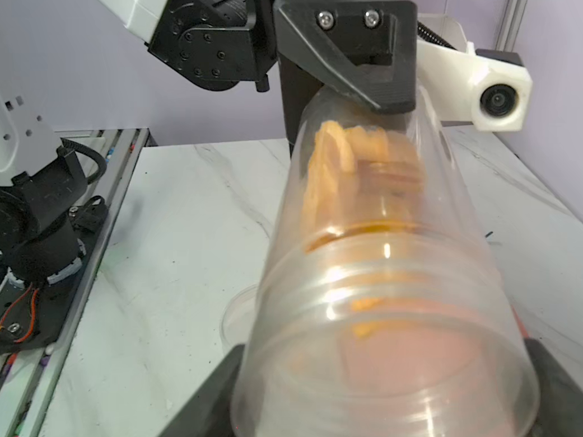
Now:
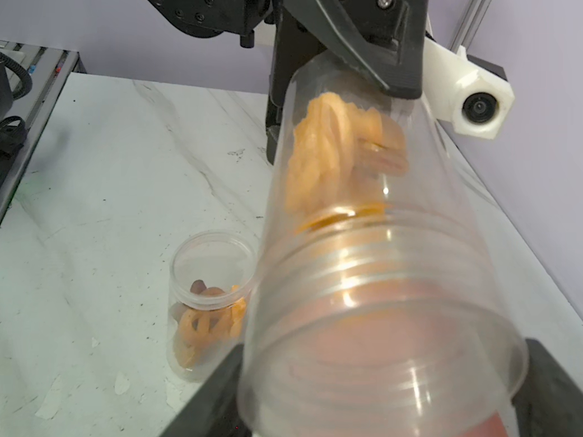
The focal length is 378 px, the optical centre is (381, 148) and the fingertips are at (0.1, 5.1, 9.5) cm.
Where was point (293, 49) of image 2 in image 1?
[297, 86]
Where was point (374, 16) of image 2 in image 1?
[365, 37]
